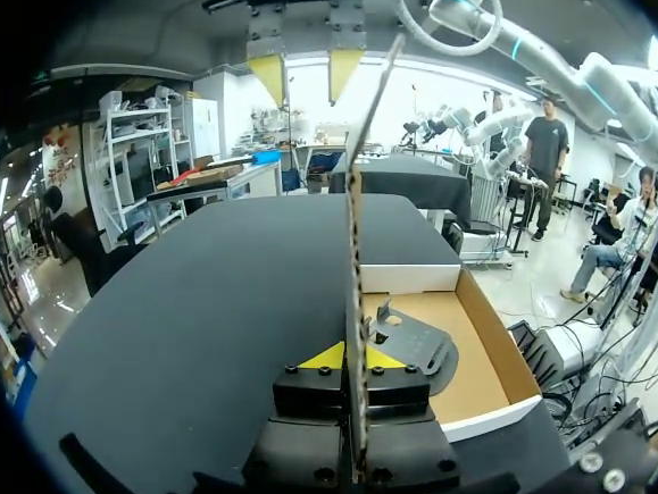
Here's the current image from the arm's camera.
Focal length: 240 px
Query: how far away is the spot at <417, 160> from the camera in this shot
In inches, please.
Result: 63.9 in
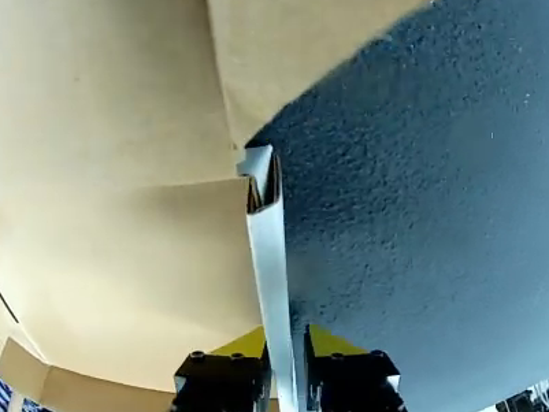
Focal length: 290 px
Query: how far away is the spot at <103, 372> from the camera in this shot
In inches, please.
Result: 5.3 in
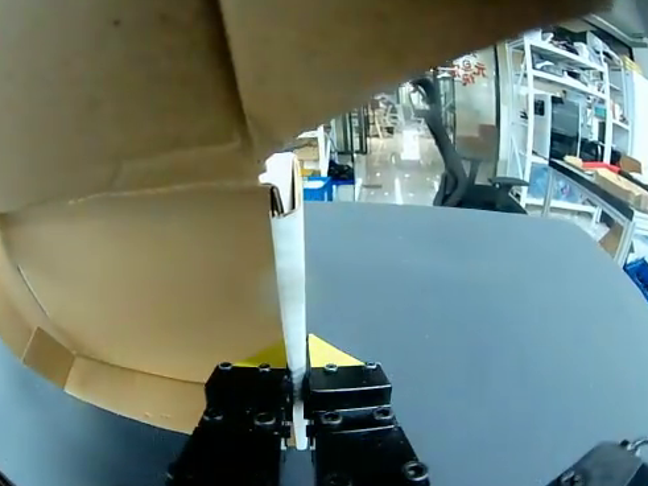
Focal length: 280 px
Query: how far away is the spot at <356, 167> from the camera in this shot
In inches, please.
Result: 107.5 in
